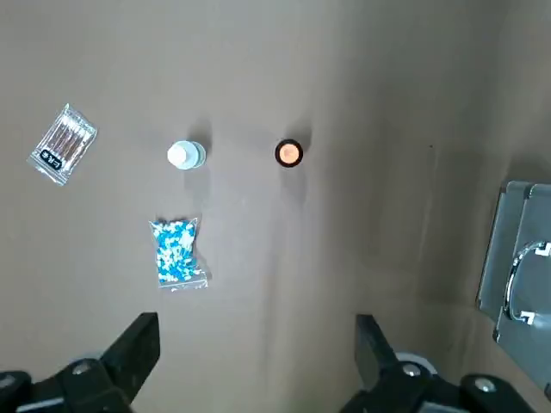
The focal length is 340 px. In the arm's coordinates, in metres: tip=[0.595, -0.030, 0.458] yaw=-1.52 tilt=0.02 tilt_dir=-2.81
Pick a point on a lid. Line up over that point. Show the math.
Lid: at (518, 274)
Going straight down, the gripper lands at: (275, 202)
Offset right in the picture ≈ 0.329 m
Offset up in the picture ≈ -0.076 m
Picture right, in the arm's axes = (cos(yaw), sin(yaw)) = (cos(-1.52), sin(-1.52)) = (0.051, -0.999)
Picture up, in the arm's axes = (-sin(yaw), cos(yaw)) = (0.999, 0.051)
Move = offset right × picture right + offset up × picture up = 0.329 × (0.051, -0.999) + (-0.076) × (0.999, 0.051) = (-0.059, -0.333) m
Goal = tip + move = (0.595, -0.030) + (-0.059, -0.333) = (0.536, -0.363) m
Length of the move = √((-0.059)² + (-0.333)²) = 0.338 m
Lined up before moving (within 0.02 m)? 0.338 ≥ 0.02, so no
